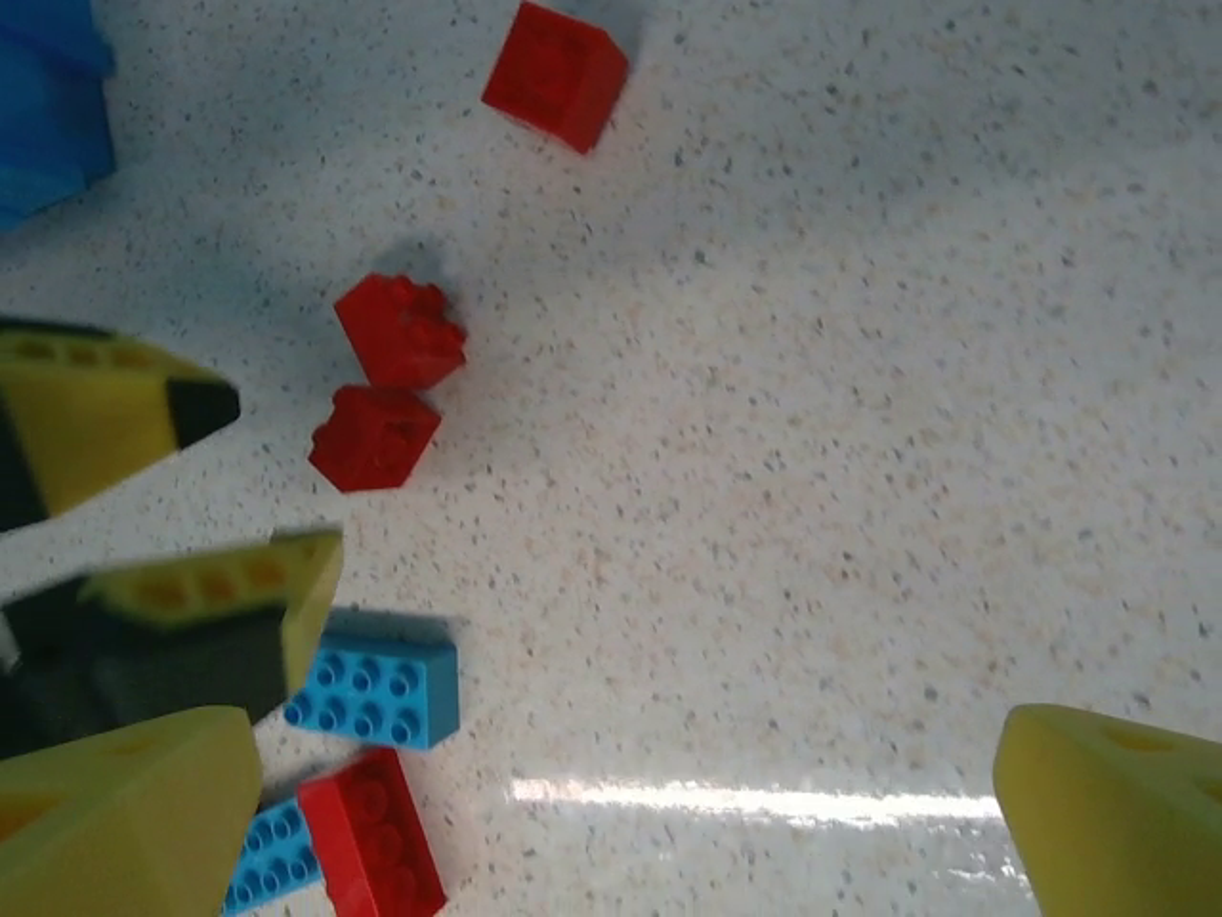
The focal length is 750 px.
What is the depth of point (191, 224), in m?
0.311
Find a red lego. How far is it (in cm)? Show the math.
Pixel: (558, 77)
Edges: (502, 49), (614, 102)
Span in the image = sqrt((614 - 502)^2 + (102 - 49)^2) = 124 px
Real span: about 3.7 cm
Depth = focal length * real span / span in the image = 750 * 3.7 / 124 = 22.4 cm
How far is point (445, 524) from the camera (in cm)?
26.9
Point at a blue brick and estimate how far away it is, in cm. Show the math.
Pixel: (379, 692)
Edges: (369, 741), (378, 641)
Span in the image = sqrt((378 - 369)^2 + (741 - 641)^2) = 100 px
Real span: about 3.4 cm
Depth = focal length * real span / span in the image = 750 * 3.4 / 100 = 25.5 cm
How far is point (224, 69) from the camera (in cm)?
30.0
